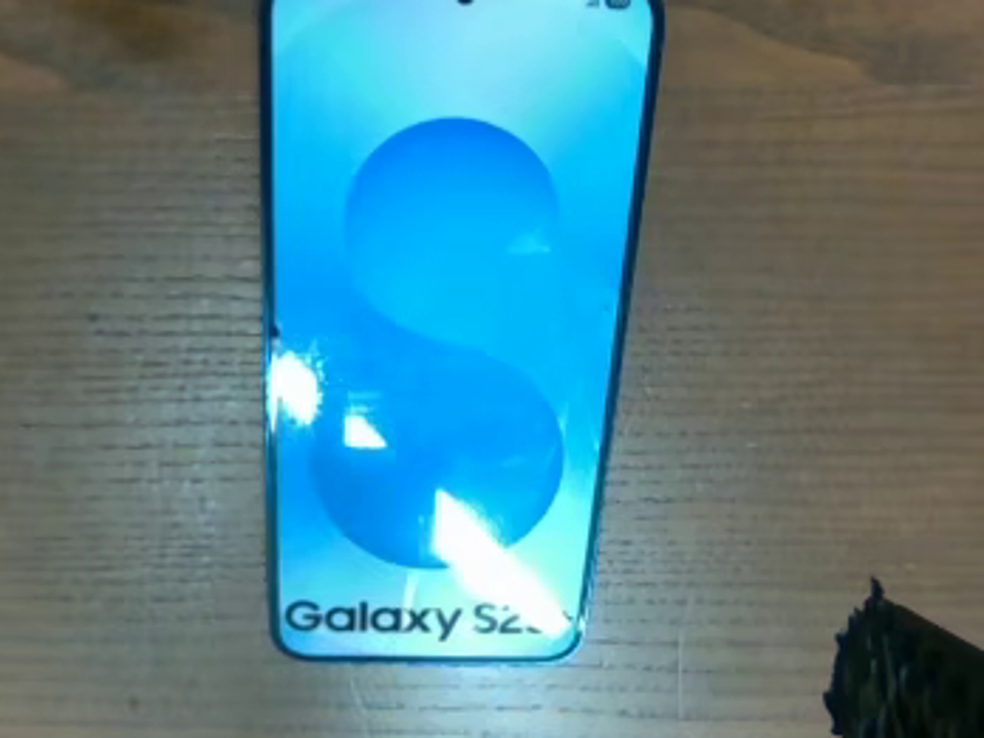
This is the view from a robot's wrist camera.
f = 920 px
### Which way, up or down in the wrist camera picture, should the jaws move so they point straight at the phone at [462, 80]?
up

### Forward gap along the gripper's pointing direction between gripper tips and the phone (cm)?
10.5 cm

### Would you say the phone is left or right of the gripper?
right

